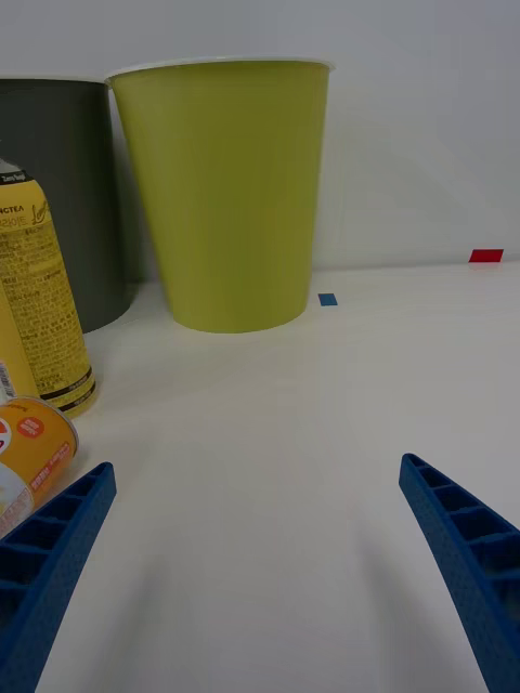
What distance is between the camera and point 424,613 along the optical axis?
0.179m

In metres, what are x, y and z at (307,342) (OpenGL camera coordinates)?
(0.046, 0.005, -0.401)

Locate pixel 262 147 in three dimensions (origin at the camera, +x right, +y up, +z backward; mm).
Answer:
(3, 162, -342)

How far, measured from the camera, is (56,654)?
0.172m

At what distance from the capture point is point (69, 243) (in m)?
0.392

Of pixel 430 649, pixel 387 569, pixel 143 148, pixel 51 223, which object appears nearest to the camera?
pixel 430 649

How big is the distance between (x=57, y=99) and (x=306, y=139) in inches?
8.03

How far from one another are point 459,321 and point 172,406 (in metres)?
0.299

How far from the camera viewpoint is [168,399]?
32.9 cm

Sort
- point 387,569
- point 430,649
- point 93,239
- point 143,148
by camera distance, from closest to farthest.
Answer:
point 430,649
point 387,569
point 143,148
point 93,239

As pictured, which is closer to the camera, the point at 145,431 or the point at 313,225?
the point at 145,431

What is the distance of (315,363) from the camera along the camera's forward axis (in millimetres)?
368

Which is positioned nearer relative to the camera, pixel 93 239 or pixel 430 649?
pixel 430 649

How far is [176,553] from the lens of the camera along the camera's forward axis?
210 millimetres

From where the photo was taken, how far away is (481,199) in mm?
550

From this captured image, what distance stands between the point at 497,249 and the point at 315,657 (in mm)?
582

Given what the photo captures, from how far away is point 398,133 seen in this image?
0.505 metres

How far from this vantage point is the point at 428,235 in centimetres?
57.0

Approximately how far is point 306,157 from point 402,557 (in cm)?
31.9

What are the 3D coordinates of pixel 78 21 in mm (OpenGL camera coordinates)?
(-187, 339, -437)

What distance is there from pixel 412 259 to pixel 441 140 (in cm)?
15.0

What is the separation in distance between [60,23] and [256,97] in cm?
28.0
